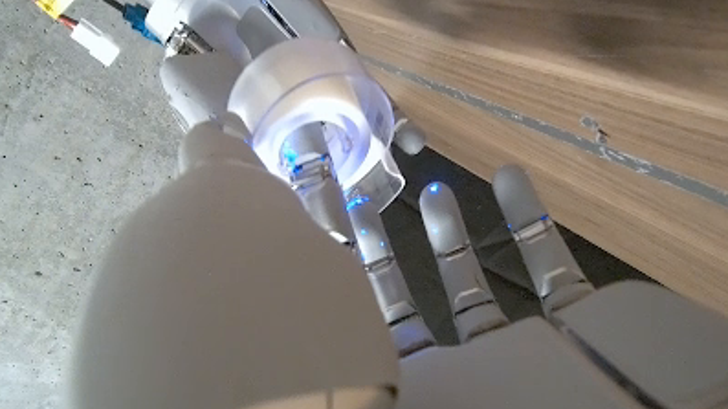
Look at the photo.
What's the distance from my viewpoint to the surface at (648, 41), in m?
0.178 meters
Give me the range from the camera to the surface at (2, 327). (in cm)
69.8 centimeters
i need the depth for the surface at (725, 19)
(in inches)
5.7 inches
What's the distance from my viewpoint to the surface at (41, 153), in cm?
64.3 centimeters
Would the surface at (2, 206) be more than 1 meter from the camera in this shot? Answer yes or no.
no
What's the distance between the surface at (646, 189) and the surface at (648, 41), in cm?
14.6 centimeters
